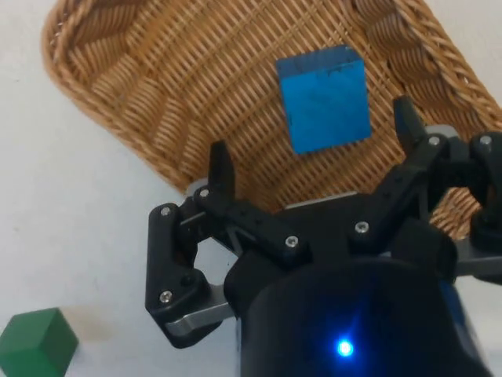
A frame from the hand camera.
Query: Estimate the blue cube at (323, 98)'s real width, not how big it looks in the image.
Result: Approximately 49mm
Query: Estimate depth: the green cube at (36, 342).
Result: Approximately 430mm
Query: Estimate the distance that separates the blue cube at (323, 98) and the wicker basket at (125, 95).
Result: Approximately 128mm
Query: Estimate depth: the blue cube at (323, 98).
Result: Approximately 285mm
